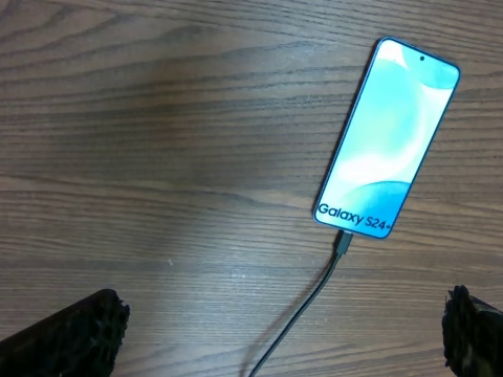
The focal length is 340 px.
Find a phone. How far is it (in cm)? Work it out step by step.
Position in the image: (410, 82)
Opposite edges: (350, 230), (422, 51)
Apparent span = √((422 − 350)² + (230 − 51)²) = 193 px
Actual span ≈ 16.0 cm
Depth = focal length × actual span / apparent span = 340 × 16.0 / 193 = 28.2 cm
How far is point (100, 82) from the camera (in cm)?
24.9
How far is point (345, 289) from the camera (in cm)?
33.8
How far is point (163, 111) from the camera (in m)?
0.262
